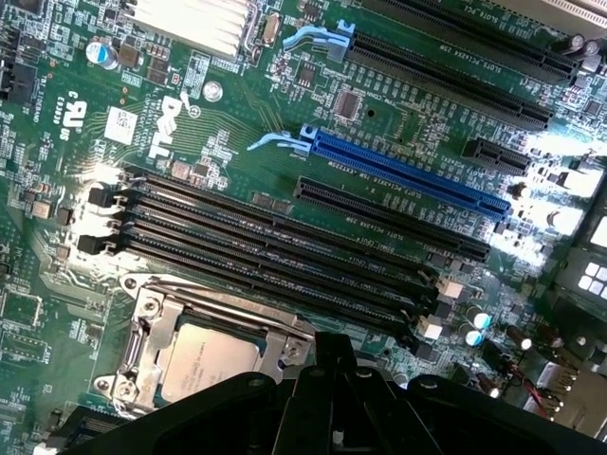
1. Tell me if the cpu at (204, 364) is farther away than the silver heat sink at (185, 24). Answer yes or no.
Yes.
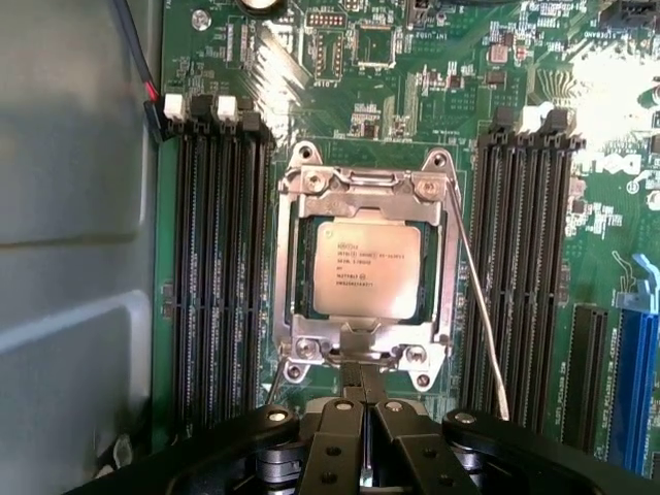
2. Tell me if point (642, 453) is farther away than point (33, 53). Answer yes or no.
Yes.
